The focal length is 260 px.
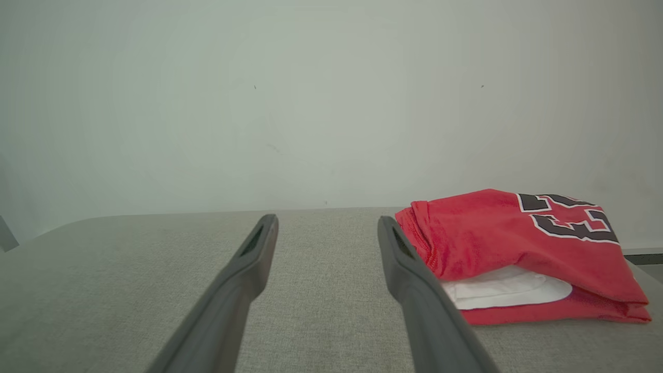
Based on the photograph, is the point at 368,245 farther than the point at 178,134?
No

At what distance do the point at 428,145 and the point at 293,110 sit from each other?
361 millimetres

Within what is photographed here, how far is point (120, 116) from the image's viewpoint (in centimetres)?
74.4

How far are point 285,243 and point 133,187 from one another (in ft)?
2.404

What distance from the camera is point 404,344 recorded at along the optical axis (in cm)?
21.5

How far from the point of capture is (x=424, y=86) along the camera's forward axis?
0.605 meters

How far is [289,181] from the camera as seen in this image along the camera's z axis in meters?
0.745

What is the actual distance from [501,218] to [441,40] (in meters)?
0.513

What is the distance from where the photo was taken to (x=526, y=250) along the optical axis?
0.677ft

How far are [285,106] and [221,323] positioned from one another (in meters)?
0.682

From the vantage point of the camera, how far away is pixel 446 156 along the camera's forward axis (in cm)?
65.7

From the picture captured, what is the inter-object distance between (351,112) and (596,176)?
65.4cm

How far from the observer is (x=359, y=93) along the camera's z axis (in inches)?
24.95

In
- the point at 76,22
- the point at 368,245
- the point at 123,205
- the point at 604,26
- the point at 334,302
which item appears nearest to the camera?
the point at 334,302

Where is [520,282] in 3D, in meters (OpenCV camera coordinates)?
(0.172, 0.067, 0.225)

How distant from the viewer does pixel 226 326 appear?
0.064m

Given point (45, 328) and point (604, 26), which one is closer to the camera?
point (45, 328)

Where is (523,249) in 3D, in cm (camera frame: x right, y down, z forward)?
(16.1, 3.5, 20.7)

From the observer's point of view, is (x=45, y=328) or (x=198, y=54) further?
(x=198, y=54)

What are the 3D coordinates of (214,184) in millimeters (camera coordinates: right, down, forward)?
(-357, -73, 785)

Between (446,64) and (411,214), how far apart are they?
459mm

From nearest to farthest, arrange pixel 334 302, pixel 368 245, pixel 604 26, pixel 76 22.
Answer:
1. pixel 334 302
2. pixel 368 245
3. pixel 604 26
4. pixel 76 22

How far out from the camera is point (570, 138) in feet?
1.965
